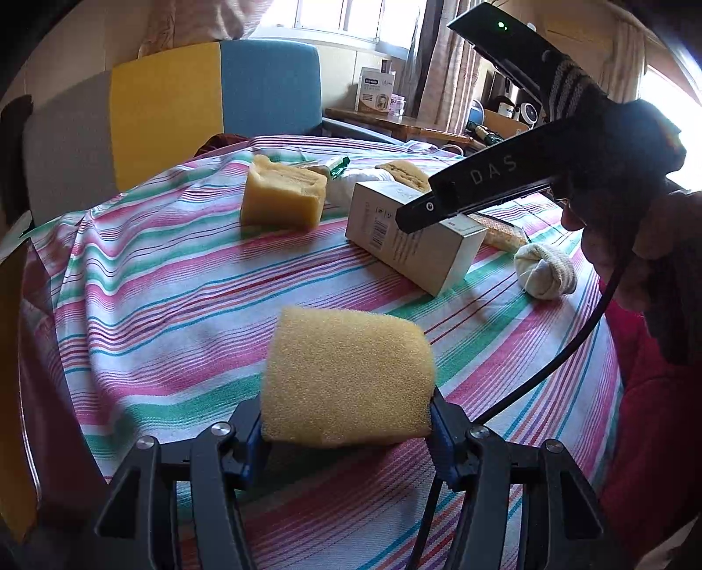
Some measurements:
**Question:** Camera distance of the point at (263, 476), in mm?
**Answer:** 89 mm

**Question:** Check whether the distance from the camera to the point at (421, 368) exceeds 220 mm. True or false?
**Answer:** false

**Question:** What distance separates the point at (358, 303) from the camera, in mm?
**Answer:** 173 mm

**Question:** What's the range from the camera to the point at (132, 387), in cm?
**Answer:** 9.9 cm

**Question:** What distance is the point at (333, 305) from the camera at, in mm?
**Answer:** 168 mm

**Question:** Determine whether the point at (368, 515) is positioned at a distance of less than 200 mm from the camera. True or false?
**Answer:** true

